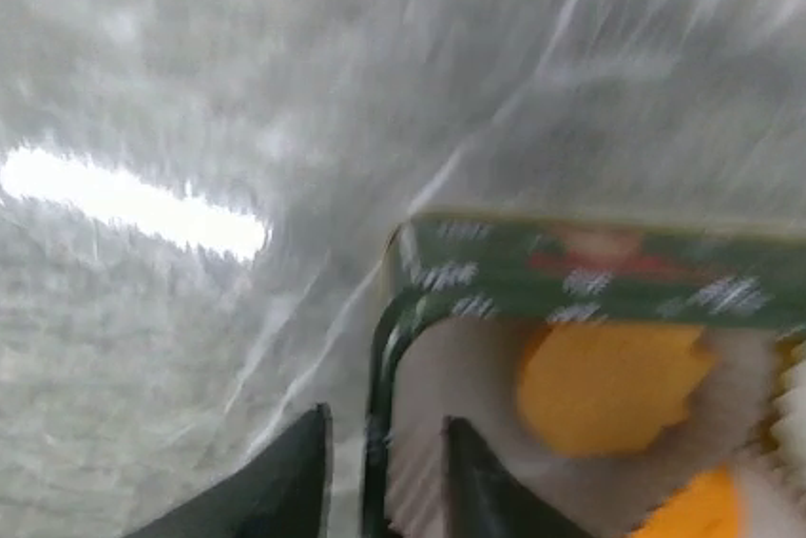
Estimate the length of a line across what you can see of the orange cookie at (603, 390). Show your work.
Real size ≈ 3.7 cm
Endpoints: (518, 390), (692, 390)
Size in the image = 692 − 518 = 174 px
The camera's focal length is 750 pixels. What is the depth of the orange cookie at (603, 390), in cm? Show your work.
Distance from the camera = focal length × real size / size in the image = 750 × 3.7 / 174 = 15.9 cm
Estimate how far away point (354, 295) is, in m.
0.169
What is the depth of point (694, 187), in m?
0.162
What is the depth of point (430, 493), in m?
0.157
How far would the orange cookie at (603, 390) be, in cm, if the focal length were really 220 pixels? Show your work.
Distance from the camera = focal length × real size / size in the image = 220 × 3.7 / 174 = 4.7 cm
